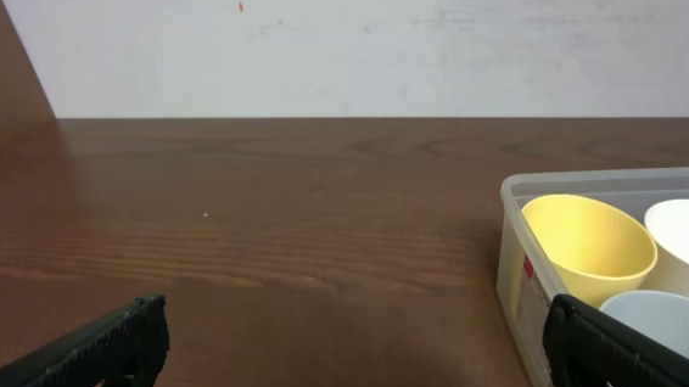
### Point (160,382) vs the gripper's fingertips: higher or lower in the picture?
Lower

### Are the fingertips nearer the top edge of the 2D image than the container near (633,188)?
No

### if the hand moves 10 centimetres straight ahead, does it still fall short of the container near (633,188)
Yes

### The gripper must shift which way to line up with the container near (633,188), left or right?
right

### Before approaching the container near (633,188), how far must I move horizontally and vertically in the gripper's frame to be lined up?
19.6 centimetres to the right / 5.4 centimetres down

